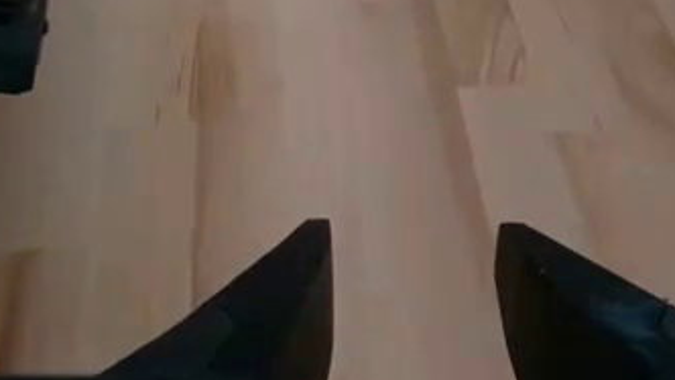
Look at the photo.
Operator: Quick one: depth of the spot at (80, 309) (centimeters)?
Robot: 28.8 centimeters
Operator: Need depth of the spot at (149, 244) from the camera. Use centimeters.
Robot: 30.4 centimeters
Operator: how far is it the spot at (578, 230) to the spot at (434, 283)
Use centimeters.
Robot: 7.7 centimeters
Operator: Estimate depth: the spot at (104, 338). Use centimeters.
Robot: 28.2 centimeters
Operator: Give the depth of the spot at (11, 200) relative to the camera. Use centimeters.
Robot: 31.3 centimeters
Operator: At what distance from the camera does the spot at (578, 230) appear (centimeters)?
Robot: 31.5 centimeters
